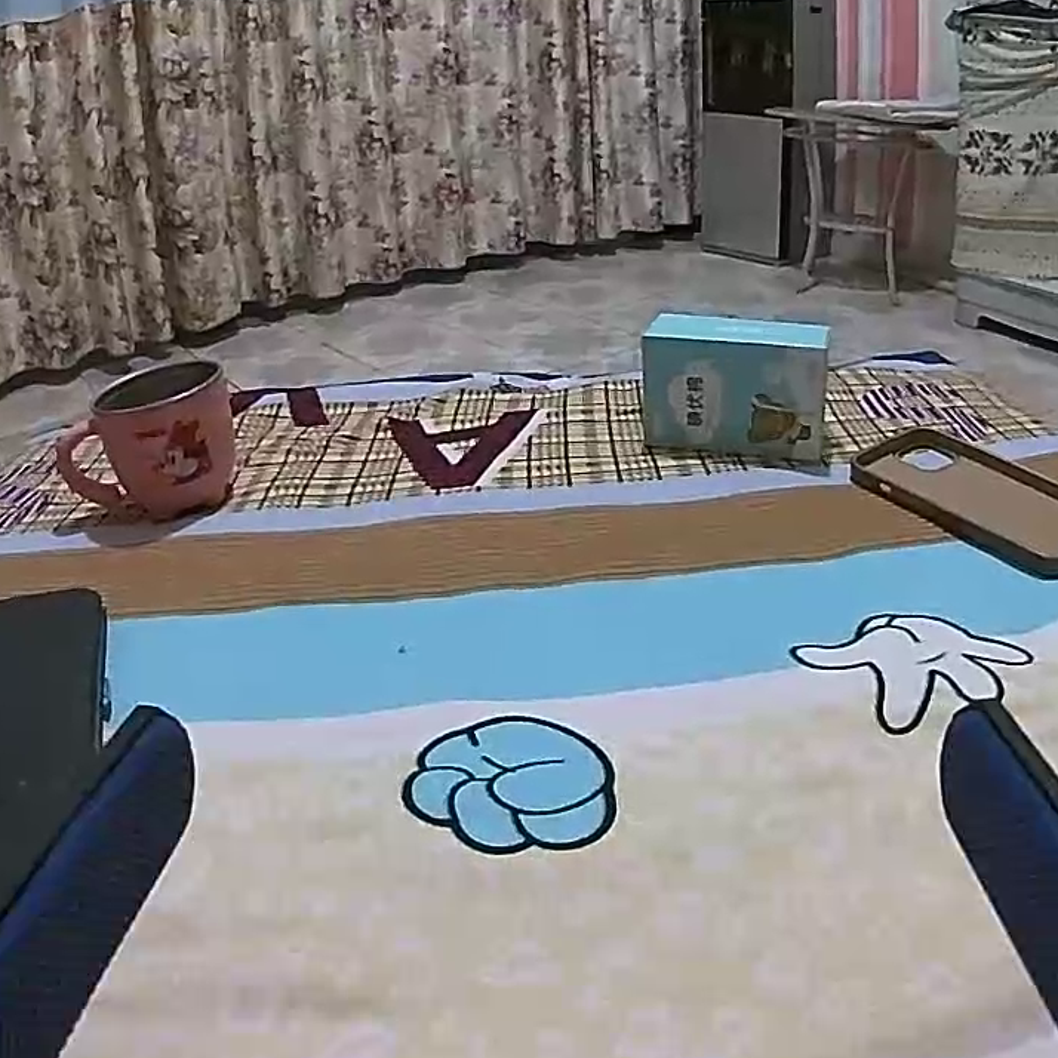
If the robot picked up the light blue carton at (738, 388), it would carry it to the pink mug by moving it to the left in the frame.
Measured along the camera's axes, the move that sends the brown phone case at (993, 501) to where the pink mug at (162, 428) is comes to 443 millimeters left, 39 millimeters up and 5 millimeters back.
